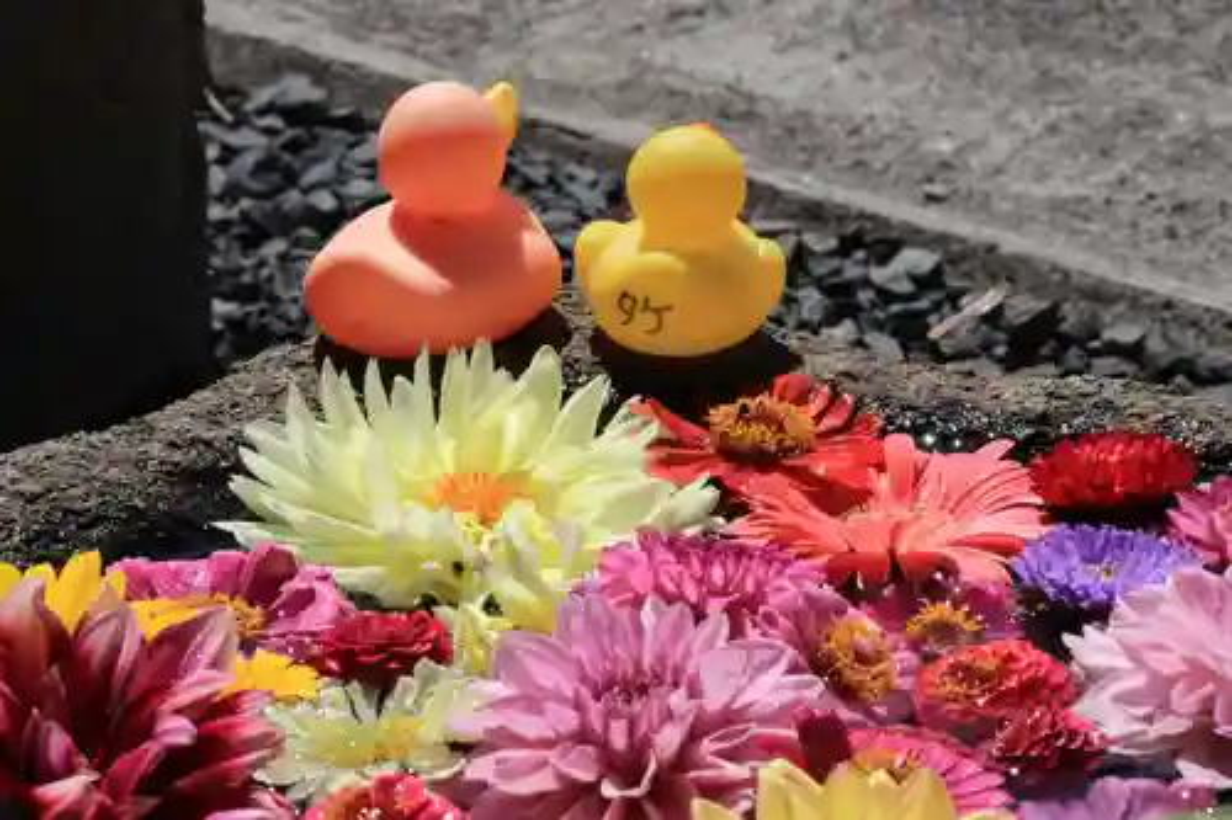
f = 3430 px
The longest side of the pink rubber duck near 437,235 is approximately 87 mm.
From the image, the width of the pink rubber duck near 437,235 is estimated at 62 mm.
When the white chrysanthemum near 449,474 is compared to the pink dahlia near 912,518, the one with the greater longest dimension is the white chrysanthemum.
